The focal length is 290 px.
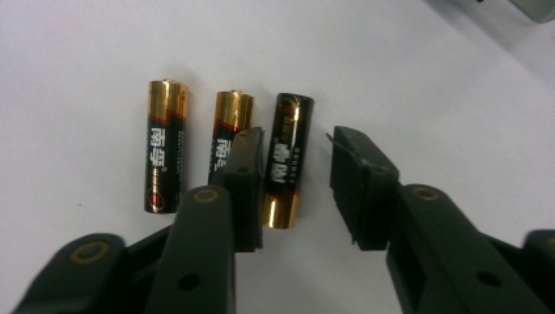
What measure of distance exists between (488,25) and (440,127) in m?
0.042

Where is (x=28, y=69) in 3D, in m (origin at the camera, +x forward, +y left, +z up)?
(0.116, 0.102, 0.036)

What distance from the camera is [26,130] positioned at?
4.64 inches

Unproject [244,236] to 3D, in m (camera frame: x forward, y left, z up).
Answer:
(0.076, 0.009, -0.021)

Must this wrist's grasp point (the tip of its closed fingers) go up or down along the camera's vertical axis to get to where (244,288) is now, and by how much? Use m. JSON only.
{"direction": "down", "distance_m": 0.049}

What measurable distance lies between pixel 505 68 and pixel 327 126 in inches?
2.83

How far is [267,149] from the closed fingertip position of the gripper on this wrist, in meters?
0.016

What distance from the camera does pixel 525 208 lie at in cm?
11.3

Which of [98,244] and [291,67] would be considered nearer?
[98,244]

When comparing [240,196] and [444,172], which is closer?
[240,196]

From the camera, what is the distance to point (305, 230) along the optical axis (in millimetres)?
117

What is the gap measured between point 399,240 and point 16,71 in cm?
15.5

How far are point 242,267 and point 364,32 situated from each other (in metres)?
0.107

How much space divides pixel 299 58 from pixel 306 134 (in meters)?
0.031

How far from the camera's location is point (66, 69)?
0.378ft

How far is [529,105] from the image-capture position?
11.0 cm

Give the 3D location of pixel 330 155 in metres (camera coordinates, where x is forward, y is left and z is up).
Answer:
(0.114, -0.021, 0.001)

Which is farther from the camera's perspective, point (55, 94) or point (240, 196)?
point (55, 94)

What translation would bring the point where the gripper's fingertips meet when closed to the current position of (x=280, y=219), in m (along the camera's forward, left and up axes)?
(-0.008, 0.007, -0.016)

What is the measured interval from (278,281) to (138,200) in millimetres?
68

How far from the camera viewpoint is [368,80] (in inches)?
4.38

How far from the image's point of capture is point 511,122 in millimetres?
110

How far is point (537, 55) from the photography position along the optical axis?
10.8cm

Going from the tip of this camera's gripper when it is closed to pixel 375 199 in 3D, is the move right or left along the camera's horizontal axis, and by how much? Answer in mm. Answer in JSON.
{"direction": "right", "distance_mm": 17}

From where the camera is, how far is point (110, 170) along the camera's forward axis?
118 millimetres
